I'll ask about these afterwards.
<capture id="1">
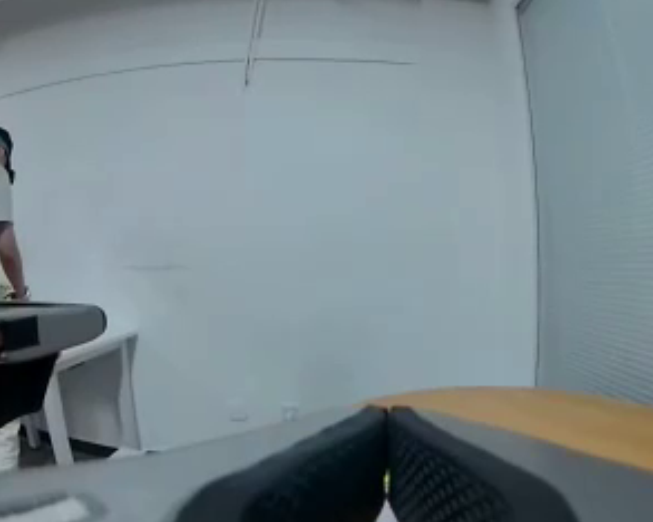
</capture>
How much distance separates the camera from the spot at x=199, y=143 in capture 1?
About 1.69 metres.
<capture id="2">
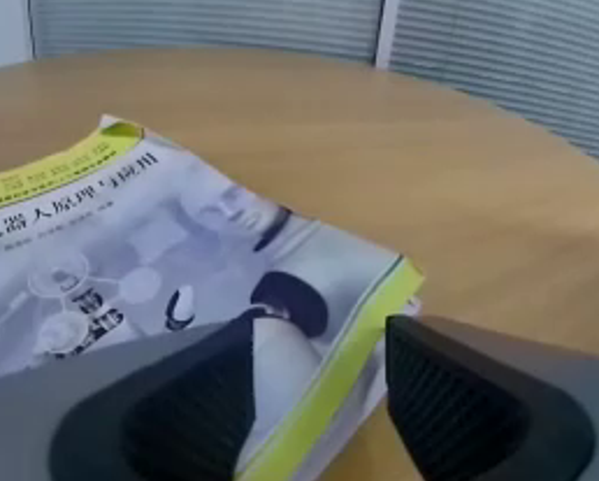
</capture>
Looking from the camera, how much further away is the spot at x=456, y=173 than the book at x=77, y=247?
About 0.15 metres.
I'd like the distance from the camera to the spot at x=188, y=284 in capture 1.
About 1.67 metres.
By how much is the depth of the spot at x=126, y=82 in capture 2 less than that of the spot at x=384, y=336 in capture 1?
1.13 metres.
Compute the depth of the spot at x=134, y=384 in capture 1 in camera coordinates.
About 1.68 metres.
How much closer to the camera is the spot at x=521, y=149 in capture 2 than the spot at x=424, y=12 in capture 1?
1.24 metres.
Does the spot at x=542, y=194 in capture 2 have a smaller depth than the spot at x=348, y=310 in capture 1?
Yes.
